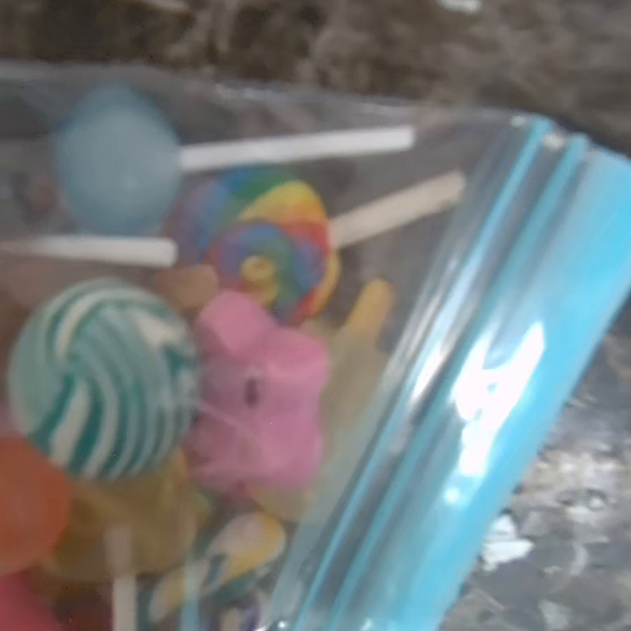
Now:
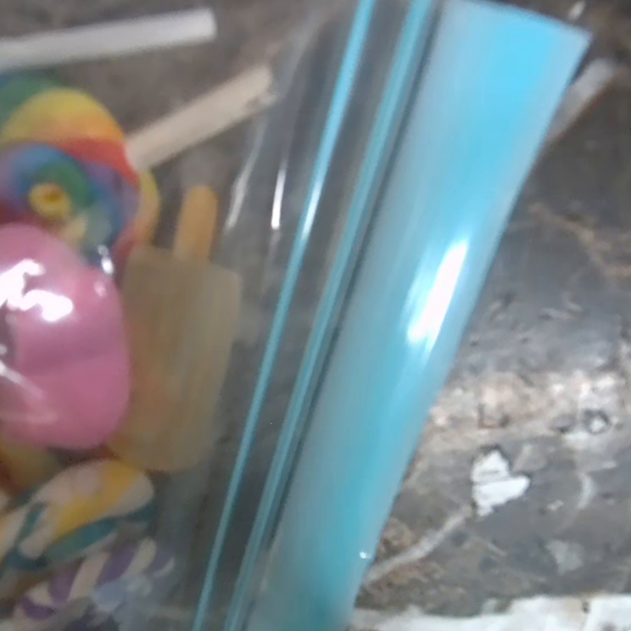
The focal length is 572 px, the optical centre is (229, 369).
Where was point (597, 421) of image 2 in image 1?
[596, 499]
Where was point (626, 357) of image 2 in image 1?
[627, 447]
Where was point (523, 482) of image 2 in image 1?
[527, 545]
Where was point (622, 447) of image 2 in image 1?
[615, 525]
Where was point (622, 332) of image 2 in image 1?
[626, 425]
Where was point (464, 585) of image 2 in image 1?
out of view
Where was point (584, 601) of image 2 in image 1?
out of view
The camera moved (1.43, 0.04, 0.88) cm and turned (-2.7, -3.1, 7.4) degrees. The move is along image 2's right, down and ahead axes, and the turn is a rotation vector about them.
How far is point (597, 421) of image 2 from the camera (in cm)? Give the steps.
Match in image 1: (596, 499)
Lens distortion: small, but non-square pixels can throw off triangulation
Depth ~ 8.3 cm
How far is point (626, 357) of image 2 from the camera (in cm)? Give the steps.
Match in image 1: (627, 447)
Lens distortion: small
Without the rotation = (627, 447) rotated by (2.7, 3.1, -7.4) degrees = (679, 367)
Parallax in x = 679 - 626 = 53 px
Pixels from centre = 679 - 229 = 450 px
Depth = (focal length * move right - pixels from centre * move ahead) / parallax = (572 * 1.43 - 450 * 0.88) / 53 = (817.96 - 396) / 53 = 421.96 / 53 = 8.0 cm
